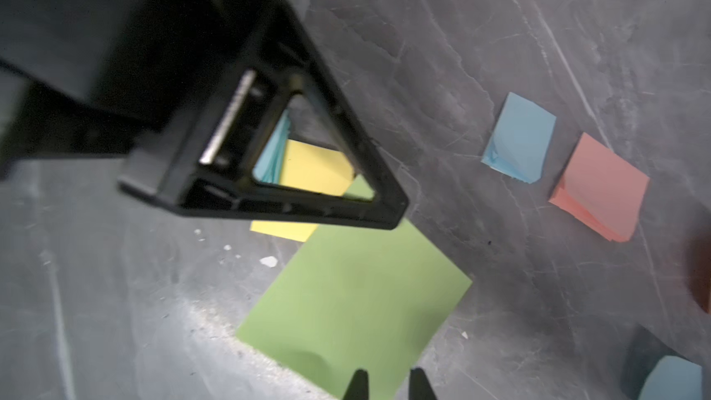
The green page at column 356, row 306 is how far from the camera, in cm?
Answer:
11.7 centimetres.
Between the green page at column 356, row 306 and the light blue page at column 518, row 143, how far is it, in cm?
Answer:
21.4 centimetres.
Before I do anything, I need to know how wide the light blue page at column 518, row 143 is. (Unit: cm)
Answer:
5.2 centimetres.
How much is the width of the green page at column 356, row 306, in cm?
Answer:
7.0 centimetres.
